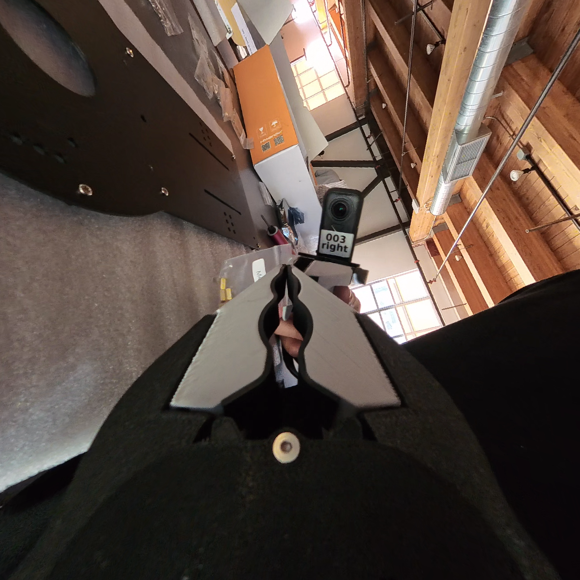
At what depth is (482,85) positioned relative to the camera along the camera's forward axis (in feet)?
7.717

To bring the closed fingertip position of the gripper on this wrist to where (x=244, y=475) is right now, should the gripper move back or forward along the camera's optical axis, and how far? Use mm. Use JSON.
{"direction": "back", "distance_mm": 105}

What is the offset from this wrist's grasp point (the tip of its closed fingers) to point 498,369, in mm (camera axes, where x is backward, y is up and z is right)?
(-48, -80, 172)

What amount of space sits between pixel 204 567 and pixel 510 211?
14.400 ft

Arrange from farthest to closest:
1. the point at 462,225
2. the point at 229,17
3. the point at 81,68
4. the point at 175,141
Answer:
the point at 462,225 > the point at 229,17 > the point at 175,141 > the point at 81,68

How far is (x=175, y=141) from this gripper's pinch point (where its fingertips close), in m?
0.141

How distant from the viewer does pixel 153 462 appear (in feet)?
0.171

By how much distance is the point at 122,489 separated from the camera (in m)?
0.045

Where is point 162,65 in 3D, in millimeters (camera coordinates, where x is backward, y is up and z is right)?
(-222, 205, -117)

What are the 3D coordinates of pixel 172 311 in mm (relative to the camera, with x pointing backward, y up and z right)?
(-145, -13, -70)

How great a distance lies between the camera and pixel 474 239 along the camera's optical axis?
4.317 m

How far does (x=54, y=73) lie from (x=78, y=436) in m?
0.164

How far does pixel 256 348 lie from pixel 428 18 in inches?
237.68

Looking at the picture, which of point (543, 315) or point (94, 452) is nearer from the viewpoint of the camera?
point (94, 452)

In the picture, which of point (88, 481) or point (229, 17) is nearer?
point (88, 481)

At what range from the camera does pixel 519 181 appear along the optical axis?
3.076 m

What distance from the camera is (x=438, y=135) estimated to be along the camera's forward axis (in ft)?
10.818

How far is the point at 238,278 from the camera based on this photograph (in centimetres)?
15.6

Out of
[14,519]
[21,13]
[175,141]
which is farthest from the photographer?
[175,141]

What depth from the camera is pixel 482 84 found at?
234.2 cm

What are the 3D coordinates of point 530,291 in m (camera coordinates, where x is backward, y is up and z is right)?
(-0.245, -0.001, 0.243)

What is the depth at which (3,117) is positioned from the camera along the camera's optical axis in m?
0.087

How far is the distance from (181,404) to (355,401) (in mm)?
46

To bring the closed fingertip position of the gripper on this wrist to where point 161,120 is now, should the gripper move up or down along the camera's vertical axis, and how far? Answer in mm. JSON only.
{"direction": "up", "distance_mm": 111}

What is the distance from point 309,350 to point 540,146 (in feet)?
11.572

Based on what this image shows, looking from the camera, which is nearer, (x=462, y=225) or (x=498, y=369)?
(x=498, y=369)

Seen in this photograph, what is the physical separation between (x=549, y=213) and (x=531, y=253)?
46.7cm
